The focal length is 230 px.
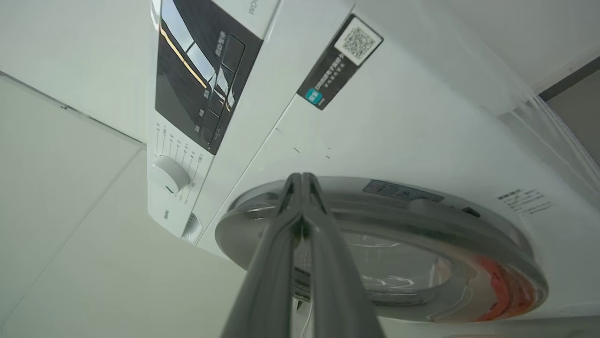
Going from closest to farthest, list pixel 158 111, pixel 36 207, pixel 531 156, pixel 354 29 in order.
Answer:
pixel 354 29 < pixel 531 156 < pixel 158 111 < pixel 36 207

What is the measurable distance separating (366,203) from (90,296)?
1.292 metres

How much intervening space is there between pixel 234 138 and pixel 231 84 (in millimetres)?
62

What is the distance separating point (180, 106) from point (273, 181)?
13.1 centimetres

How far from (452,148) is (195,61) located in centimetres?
23.5

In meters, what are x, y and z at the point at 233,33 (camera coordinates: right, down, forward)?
(-0.048, -0.102, 0.175)

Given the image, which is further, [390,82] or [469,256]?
[469,256]

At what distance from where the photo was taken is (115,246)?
1.078 metres

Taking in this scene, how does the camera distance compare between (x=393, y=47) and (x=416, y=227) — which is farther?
(x=416, y=227)

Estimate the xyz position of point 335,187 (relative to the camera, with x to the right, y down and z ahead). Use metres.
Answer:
(0.042, 0.022, 0.255)

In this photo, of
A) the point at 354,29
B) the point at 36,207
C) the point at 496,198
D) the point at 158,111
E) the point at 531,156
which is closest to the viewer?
the point at 354,29

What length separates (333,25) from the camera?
0.152 m

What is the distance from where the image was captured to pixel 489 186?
0.212 metres

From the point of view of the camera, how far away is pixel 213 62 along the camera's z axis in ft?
0.645

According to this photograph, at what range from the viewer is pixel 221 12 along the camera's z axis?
168mm

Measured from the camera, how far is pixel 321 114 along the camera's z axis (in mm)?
199

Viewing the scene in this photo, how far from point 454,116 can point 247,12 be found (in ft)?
0.560

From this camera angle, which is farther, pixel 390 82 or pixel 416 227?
pixel 416 227

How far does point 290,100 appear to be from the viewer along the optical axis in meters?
0.198

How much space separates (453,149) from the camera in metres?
0.194

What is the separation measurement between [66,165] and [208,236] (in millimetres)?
1298

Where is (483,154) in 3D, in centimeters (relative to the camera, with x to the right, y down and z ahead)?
(15.7, -1.0, 19.1)

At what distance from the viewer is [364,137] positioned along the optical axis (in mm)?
206
